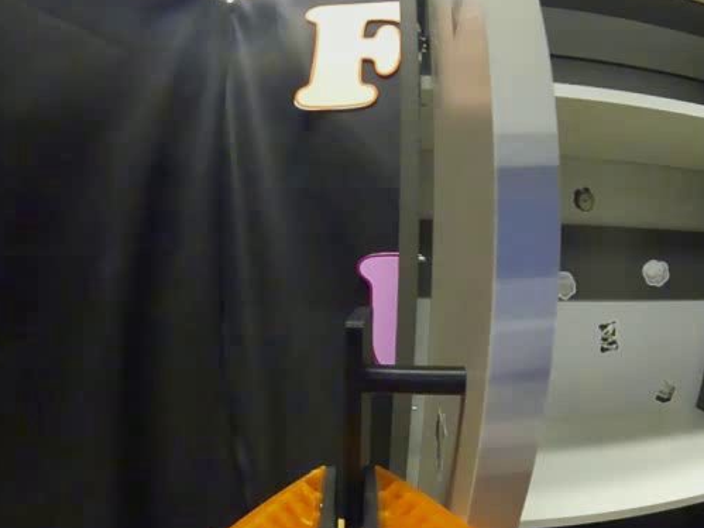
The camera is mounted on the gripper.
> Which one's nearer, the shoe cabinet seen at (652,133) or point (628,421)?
shoe cabinet seen at (652,133)
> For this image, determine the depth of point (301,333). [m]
0.925
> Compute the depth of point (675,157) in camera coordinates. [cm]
48.3
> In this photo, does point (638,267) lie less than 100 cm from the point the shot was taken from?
Yes.
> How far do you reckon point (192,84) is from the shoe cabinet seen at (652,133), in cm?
79.8
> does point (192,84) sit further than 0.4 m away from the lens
Yes.
